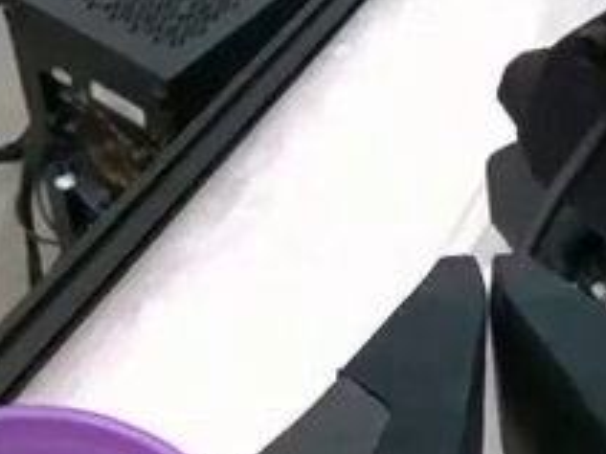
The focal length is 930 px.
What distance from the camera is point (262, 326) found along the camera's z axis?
0.430 meters

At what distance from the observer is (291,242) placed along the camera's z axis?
1.510ft

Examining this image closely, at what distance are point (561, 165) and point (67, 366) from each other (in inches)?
9.45

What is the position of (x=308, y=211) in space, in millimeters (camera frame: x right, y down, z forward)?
(4, -9, 473)

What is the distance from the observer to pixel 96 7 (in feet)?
3.286

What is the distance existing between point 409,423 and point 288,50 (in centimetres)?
48.1

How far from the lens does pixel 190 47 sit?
3.157 ft

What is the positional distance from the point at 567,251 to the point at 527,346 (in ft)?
0.752

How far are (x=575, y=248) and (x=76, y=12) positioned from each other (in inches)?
31.50

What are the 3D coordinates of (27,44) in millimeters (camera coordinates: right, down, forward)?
(-305, -206, 1063)

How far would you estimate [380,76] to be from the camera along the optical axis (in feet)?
1.774

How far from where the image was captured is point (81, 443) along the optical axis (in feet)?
0.904

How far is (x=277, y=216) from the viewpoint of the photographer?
1.544 ft

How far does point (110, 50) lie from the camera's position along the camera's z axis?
37.91 inches

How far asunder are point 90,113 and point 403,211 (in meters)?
0.677

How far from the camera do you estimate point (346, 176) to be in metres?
0.490

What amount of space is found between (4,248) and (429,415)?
148.7 cm

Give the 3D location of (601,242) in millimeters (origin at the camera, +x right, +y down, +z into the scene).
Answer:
(102, 5, 309)
